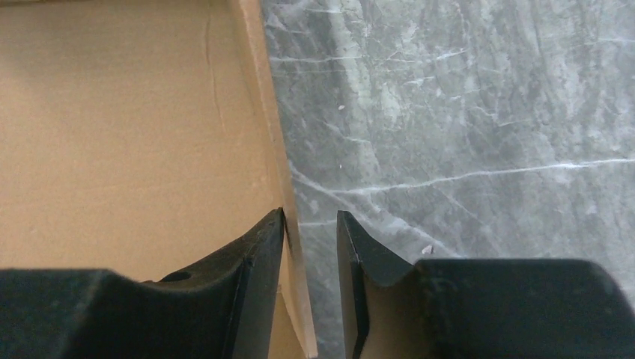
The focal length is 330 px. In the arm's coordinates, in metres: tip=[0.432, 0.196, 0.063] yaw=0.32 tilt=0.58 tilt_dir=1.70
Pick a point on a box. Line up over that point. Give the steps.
Box: at (144, 170)
Where the gripper would land: (304, 184)
Offset right in the image ~ -0.088 m
Offset up in the image ~ 0.013 m
Image right, in the arm's axes = (cos(yaw), sin(yaw)) = (cos(0.32), sin(0.32)) = (0.949, 0.315)
Image up, in the arm's axes = (-sin(yaw), cos(yaw)) = (-0.315, 0.949)
Move = offset right * image right + offset up * image up = -0.088 * (0.949, 0.315) + 0.013 * (-0.315, 0.949) = (-0.088, -0.015) m
Goal = tip + move = (0.432, 0.196) + (-0.088, -0.015) = (0.344, 0.181) m
Distance to move = sqrt((-0.088)**2 + (-0.015)**2) = 0.089 m
Lined up already (within 0.02 m)? 0.089 >= 0.02, so no
